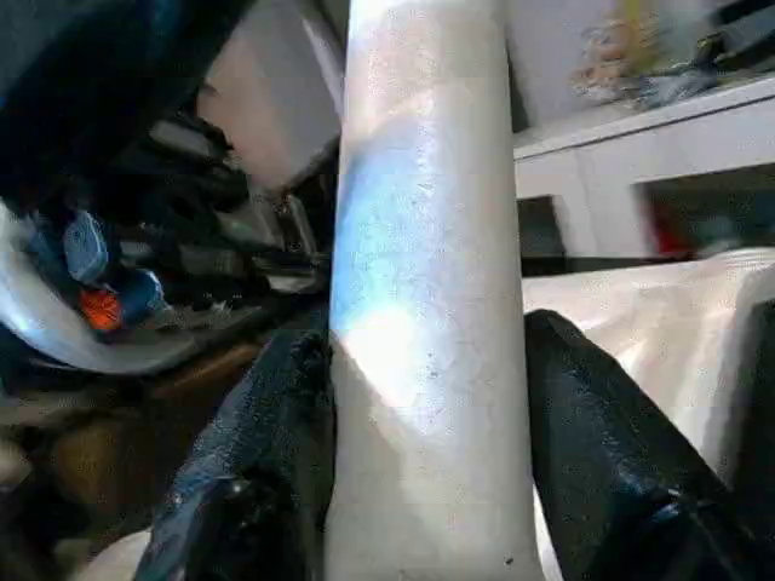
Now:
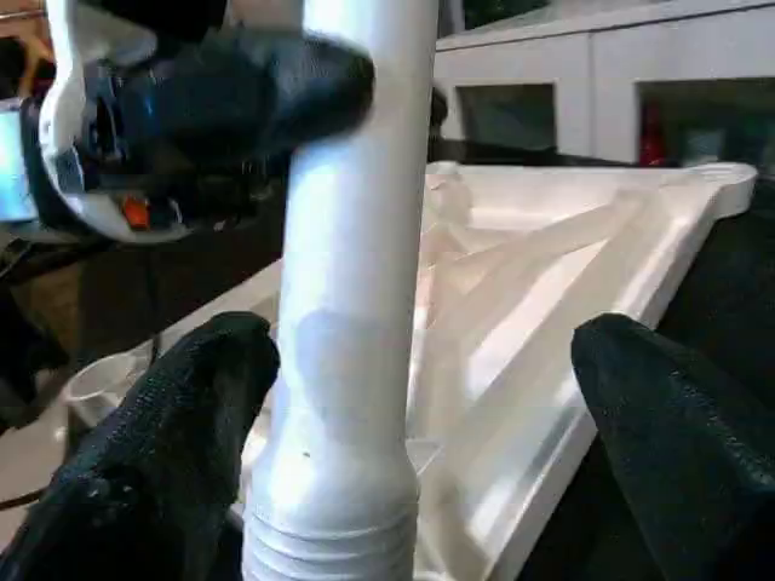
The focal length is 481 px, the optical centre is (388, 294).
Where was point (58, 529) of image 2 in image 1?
on the gripper
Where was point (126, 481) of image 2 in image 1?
on the gripper
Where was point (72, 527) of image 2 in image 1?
on the gripper
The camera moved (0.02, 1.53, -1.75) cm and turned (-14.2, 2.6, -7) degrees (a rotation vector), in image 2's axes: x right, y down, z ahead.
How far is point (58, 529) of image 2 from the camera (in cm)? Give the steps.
Match in image 1: it moves with the camera, so can't triangulate
Depth ≈ 5.5 cm
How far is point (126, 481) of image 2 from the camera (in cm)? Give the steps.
Match in image 1: it moves with the camera, so can't triangulate
Depth ≈ 6.1 cm
